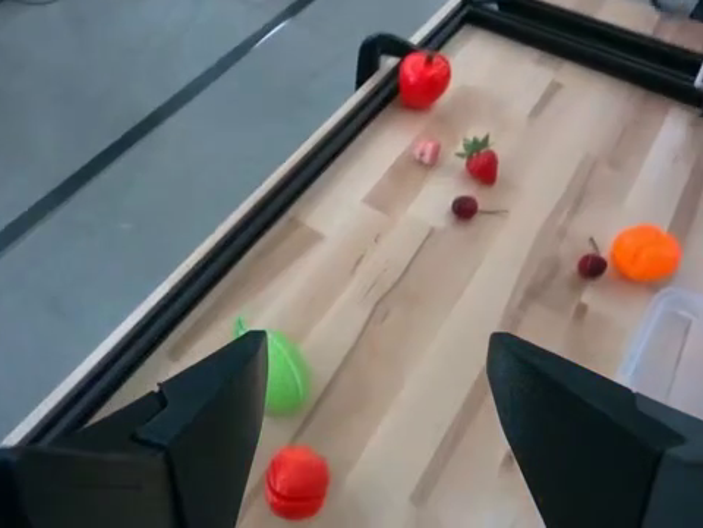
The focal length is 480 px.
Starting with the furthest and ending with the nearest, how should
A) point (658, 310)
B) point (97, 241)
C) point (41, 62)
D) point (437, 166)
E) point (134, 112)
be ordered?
point (41, 62) > point (134, 112) > point (97, 241) > point (437, 166) > point (658, 310)

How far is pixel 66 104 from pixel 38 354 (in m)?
1.04

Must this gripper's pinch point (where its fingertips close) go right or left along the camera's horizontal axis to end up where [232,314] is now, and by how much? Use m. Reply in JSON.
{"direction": "left", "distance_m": 0.109}

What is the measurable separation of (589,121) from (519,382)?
1.778 feet

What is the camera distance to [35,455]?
0.115 ft

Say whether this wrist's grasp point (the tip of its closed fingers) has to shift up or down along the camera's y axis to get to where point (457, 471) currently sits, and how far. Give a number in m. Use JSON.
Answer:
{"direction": "down", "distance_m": 0.130}

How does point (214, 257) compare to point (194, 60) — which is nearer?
point (214, 257)

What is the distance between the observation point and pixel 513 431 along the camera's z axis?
9.4 centimetres

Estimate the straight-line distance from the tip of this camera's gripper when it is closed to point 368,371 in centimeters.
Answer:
27.9

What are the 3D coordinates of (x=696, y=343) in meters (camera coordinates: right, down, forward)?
(0.288, 0.067, 0.401)

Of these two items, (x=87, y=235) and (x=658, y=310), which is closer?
(x=658, y=310)

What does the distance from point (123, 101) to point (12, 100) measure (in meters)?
0.44

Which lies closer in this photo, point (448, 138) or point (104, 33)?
point (448, 138)

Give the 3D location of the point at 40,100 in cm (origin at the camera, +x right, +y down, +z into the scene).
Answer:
(-120.8, -63.4, 179.0)

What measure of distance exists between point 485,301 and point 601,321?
0.10 meters

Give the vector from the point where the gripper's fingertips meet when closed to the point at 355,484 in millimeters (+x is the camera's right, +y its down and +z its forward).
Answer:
(-4, 137, 226)

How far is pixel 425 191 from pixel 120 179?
1.41 meters

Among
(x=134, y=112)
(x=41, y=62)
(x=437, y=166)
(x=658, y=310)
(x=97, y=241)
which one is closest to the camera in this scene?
(x=658, y=310)

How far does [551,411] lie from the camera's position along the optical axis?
0.264 ft

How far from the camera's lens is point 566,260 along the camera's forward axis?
1.450 ft

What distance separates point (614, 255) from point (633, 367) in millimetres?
99

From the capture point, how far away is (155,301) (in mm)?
394

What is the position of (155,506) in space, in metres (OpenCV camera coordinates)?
(-0.023, 0.028, 0.054)

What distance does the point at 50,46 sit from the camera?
197.0cm

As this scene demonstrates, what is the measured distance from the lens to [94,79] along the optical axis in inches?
73.07

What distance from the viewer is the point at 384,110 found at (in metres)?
0.54

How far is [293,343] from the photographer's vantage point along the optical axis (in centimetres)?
35.8
